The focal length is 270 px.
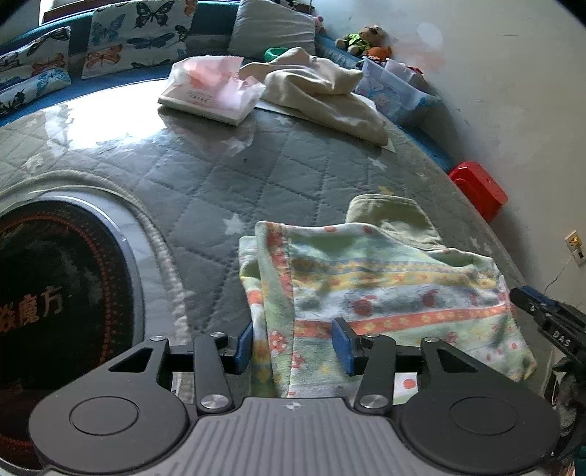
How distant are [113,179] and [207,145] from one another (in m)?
0.107

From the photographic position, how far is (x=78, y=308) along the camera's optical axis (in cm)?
14.3

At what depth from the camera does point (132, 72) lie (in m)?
0.953

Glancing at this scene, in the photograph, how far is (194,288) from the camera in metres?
0.179

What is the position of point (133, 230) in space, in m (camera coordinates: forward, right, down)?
(0.188, -0.128, -0.022)

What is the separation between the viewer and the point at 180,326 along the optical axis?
16.2 centimetres

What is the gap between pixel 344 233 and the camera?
0.685ft

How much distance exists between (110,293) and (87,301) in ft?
0.066

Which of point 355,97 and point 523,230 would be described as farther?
point 523,230

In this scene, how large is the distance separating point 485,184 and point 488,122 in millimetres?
415

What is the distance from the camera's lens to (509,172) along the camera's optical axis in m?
1.045

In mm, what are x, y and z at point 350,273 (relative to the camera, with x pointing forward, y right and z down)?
(195, 40, 12)

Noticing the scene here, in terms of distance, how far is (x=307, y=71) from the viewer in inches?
14.48

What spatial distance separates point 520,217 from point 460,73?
856 mm

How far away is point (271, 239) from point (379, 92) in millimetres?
1458

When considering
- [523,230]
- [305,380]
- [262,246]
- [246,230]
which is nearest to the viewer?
[305,380]

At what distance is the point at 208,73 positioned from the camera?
26.2cm

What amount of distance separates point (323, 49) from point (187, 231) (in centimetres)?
188.3

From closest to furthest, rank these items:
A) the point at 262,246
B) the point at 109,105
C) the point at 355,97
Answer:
the point at 262,246, the point at 109,105, the point at 355,97

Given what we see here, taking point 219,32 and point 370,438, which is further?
point 219,32

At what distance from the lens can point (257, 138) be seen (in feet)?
0.973

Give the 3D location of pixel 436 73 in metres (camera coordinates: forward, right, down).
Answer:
(1.150, 0.816, -1.062)

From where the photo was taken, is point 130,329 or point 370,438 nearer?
point 370,438
